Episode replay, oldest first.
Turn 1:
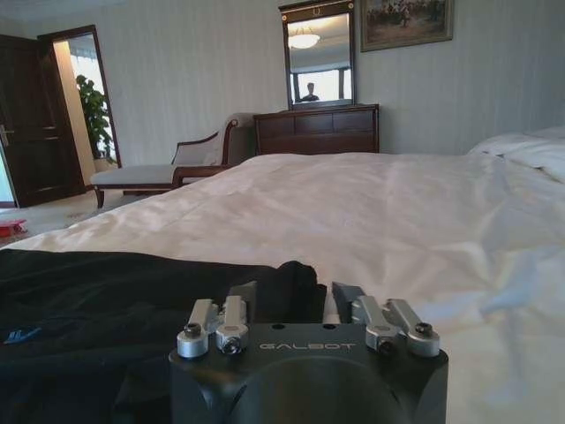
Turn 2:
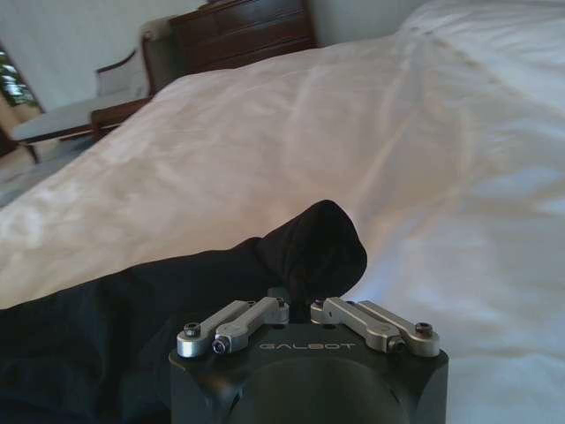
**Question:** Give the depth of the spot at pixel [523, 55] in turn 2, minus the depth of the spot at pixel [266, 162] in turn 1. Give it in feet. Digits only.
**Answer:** -3.1

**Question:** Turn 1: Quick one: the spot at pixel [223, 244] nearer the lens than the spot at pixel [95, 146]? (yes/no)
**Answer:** Yes

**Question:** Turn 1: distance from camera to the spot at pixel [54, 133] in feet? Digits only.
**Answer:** 14.5

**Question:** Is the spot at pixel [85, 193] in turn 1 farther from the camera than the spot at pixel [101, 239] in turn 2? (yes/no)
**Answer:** Yes

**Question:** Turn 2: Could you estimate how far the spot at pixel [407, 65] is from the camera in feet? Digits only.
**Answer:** 2.8

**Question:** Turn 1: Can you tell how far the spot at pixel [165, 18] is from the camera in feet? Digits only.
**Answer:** 12.3

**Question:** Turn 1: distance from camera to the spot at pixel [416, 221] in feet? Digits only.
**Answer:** 2.0

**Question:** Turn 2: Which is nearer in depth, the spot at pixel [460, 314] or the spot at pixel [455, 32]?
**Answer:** spot at pixel [460, 314]

